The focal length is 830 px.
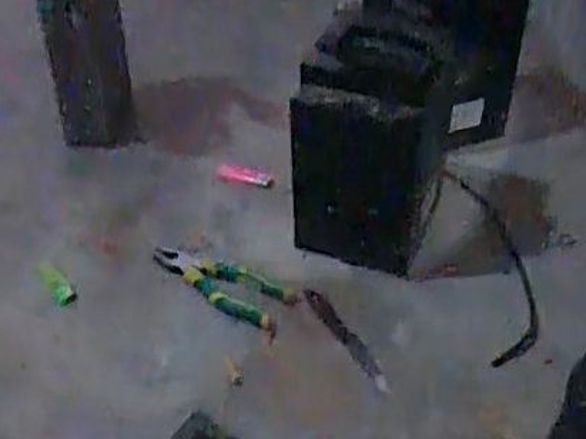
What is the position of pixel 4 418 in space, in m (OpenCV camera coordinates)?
(-0.339, 0.234, 0.981)

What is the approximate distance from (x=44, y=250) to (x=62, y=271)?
57mm

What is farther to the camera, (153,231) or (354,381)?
(153,231)

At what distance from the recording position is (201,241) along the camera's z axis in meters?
1.229

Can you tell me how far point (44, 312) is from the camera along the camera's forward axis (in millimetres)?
1027

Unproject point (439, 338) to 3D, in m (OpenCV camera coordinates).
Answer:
(0.172, 0.139, 0.977)

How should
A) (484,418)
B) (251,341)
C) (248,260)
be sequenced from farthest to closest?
(248,260) > (251,341) > (484,418)

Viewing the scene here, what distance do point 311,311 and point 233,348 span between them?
10.8 cm

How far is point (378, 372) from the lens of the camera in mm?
952

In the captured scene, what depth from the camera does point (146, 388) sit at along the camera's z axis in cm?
94.8

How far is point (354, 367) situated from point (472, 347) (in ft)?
0.483

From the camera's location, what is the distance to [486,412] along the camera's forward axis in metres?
0.923

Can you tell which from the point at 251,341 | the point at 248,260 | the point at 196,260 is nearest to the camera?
the point at 251,341

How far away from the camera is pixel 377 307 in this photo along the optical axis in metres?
1.009

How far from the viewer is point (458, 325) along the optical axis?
3.191 ft

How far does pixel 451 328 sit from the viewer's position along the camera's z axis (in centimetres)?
97.5

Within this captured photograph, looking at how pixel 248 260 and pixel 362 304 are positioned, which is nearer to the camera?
pixel 362 304

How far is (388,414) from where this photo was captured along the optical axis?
3.056 feet

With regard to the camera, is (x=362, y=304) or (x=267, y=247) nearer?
(x=362, y=304)

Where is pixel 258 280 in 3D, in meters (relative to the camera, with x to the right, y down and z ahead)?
(-0.045, 0.080, 1.099)

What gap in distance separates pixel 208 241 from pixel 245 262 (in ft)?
0.254

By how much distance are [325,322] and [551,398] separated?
27.0 cm

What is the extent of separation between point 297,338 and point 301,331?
12 millimetres
